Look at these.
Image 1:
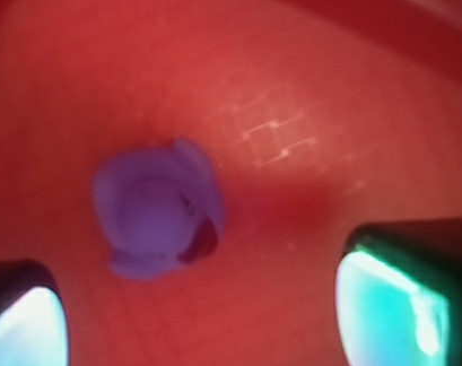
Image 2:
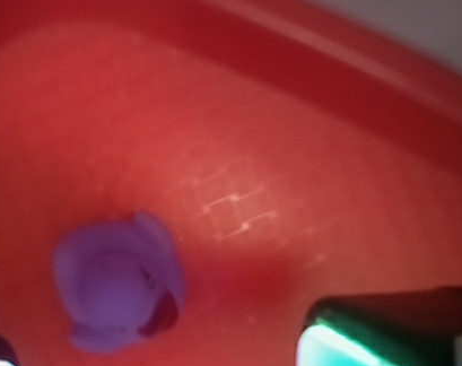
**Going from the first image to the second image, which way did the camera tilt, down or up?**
up

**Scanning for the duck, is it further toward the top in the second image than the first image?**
no

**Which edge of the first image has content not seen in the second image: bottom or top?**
bottom

